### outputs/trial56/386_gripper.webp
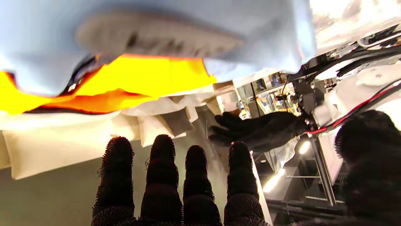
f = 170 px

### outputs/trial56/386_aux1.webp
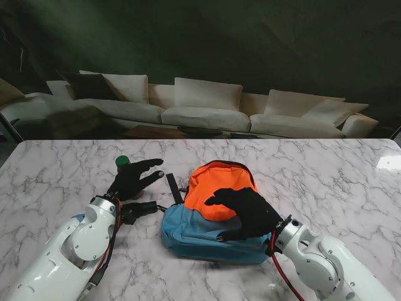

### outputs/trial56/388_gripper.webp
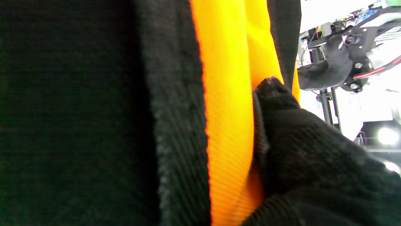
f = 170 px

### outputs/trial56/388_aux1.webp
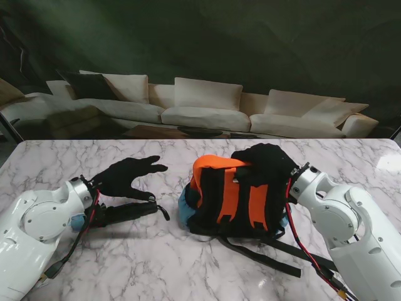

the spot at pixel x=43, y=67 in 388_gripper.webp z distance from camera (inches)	2
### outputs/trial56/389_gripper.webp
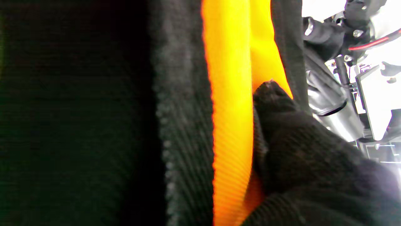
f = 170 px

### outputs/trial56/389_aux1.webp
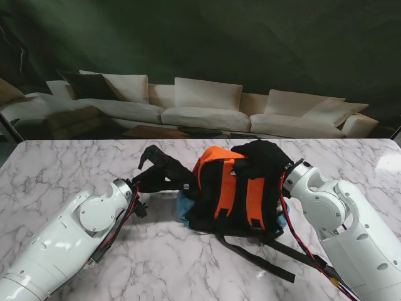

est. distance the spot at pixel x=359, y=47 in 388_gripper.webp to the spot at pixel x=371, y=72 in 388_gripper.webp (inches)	2
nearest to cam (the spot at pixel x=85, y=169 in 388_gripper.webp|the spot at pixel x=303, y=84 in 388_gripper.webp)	spot at pixel x=85, y=169 in 388_gripper.webp
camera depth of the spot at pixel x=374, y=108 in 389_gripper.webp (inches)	24
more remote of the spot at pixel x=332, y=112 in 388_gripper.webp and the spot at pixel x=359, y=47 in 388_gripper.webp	spot at pixel x=332, y=112 in 388_gripper.webp
